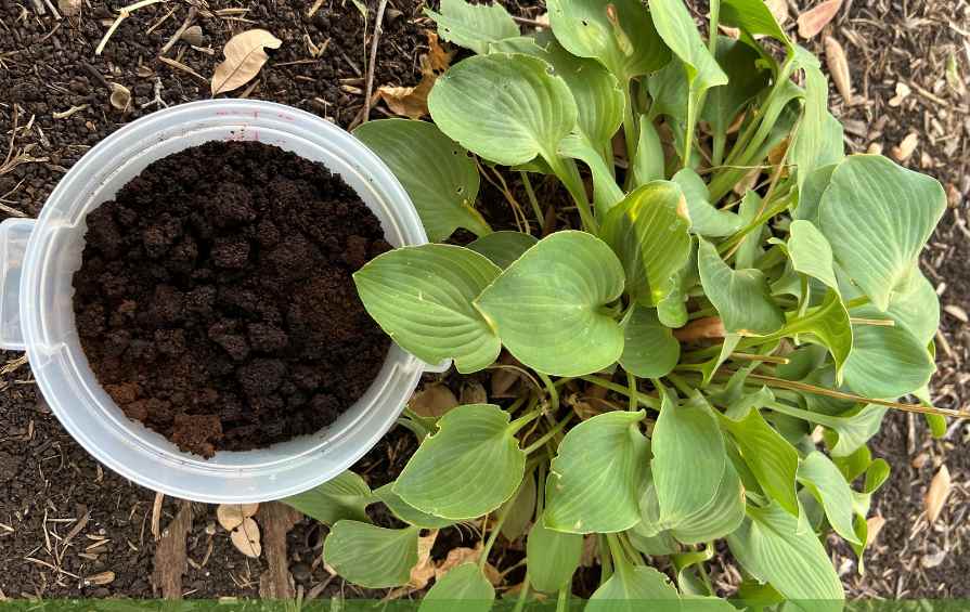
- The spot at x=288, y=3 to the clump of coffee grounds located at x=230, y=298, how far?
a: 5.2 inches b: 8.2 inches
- a
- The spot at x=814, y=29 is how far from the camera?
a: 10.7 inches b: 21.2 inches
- b
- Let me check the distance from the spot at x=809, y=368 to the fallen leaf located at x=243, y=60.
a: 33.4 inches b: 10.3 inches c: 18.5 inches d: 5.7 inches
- b
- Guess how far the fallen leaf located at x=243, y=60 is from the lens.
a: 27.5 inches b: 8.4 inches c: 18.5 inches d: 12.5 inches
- c
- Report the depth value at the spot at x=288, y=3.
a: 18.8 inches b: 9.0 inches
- a
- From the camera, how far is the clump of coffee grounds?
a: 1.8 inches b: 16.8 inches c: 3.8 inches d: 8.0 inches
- b
